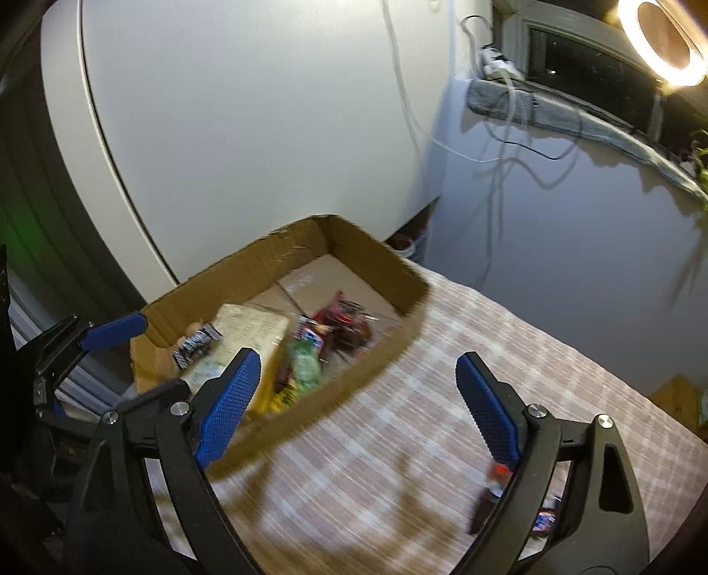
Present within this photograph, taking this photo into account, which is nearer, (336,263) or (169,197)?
(169,197)

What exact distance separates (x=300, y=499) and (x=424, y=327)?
0.652 feet

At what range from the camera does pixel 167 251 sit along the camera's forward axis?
0.744ft

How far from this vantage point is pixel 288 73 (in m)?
0.231

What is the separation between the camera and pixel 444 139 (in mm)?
565

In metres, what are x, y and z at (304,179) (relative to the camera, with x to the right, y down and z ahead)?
(-0.068, -0.129, 0.333)

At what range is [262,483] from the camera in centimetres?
16.4

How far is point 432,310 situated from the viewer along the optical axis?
279 mm

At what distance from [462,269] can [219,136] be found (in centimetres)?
73.7

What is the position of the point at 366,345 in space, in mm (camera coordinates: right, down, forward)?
(8, 58, 234)

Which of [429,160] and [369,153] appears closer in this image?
[369,153]

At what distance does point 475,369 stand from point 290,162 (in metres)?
0.302

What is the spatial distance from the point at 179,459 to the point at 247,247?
0.251m

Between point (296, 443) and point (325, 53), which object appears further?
point (325, 53)

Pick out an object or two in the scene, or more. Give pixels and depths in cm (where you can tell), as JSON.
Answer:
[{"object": "large clear biscuit pack", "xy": [248, 332]}, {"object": "black-and-white packet", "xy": [197, 343], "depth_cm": 20.3}, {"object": "cardboard box", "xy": [376, 252], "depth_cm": 26.9}, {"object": "green packet", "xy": [303, 364], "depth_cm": 20.9}]

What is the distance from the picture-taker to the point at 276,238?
0.955 feet

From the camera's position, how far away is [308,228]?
1.019 feet

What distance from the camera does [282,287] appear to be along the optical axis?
1.007ft
